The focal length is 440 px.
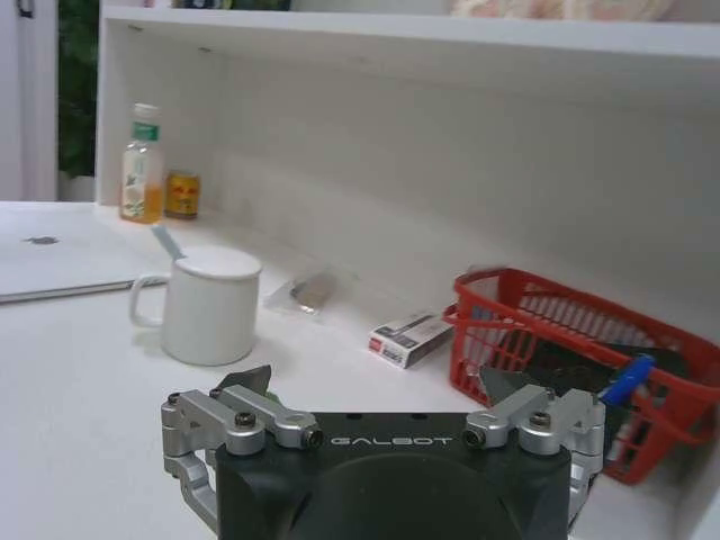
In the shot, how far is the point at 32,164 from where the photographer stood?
187.5 centimetres

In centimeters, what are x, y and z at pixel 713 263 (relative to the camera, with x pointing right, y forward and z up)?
(37.0, 44.9, 1.0)

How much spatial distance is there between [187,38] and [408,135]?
0.427m

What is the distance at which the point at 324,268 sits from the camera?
0.755 meters

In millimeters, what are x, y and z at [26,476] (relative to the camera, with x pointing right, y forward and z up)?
(-203, 270, -126)

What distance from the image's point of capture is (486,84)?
53.5 centimetres

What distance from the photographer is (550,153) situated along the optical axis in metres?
0.537

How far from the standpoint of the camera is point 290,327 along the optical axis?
0.533 meters

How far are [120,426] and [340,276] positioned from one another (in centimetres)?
43.9

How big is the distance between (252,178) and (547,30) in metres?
0.692

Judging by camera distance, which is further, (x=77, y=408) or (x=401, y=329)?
(x=401, y=329)

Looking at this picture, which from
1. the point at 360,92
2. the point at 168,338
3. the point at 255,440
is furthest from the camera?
the point at 360,92

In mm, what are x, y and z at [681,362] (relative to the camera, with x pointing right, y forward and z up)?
(330, 441, -90)

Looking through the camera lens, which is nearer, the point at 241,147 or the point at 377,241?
the point at 377,241

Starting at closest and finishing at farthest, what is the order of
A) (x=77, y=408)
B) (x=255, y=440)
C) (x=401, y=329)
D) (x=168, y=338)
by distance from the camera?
(x=255, y=440)
(x=77, y=408)
(x=168, y=338)
(x=401, y=329)

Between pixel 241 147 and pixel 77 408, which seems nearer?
pixel 77 408

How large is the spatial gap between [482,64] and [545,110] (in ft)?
0.510

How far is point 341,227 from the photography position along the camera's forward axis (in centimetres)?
76.9

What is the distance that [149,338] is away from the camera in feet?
1.458

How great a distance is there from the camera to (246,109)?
2.948 ft

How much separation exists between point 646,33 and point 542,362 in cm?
24.3

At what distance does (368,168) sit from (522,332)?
407 mm

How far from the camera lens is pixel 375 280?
0.733m
